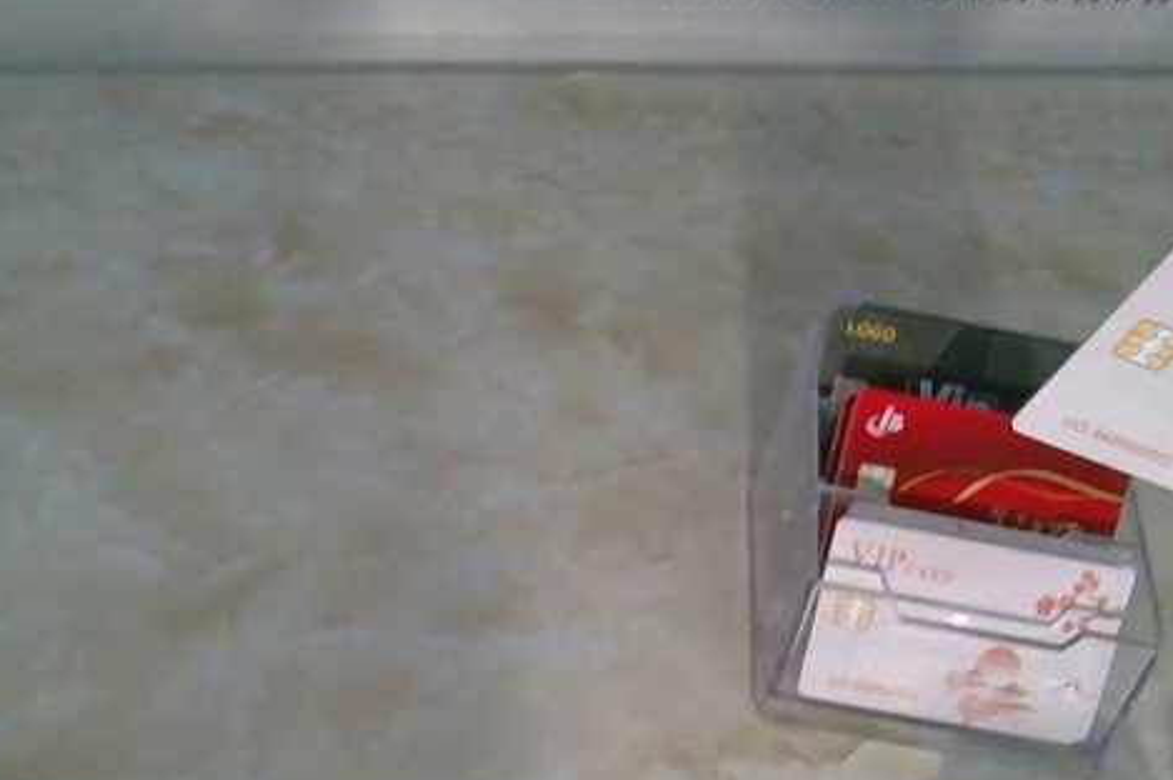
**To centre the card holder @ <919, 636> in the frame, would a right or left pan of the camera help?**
Right

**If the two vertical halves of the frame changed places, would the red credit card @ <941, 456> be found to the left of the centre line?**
Yes

